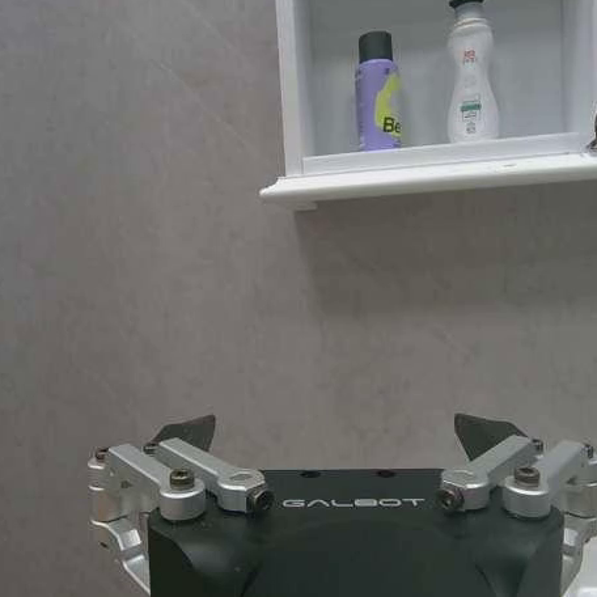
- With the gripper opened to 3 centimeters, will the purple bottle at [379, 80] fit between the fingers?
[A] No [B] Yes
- [A]
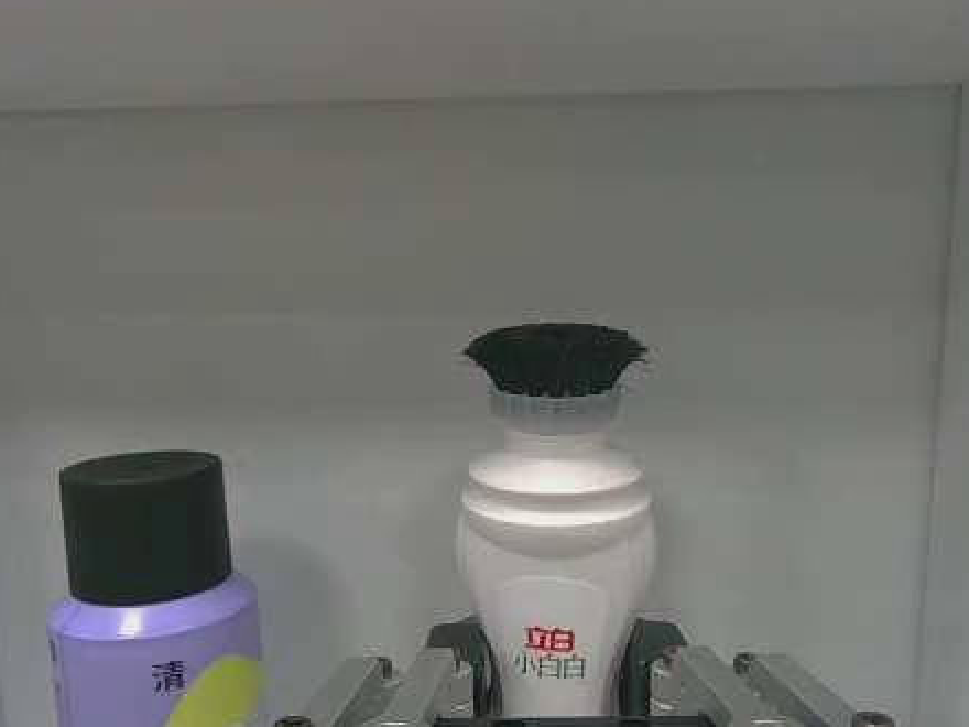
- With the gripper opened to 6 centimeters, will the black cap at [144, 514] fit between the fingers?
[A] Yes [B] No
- [A]
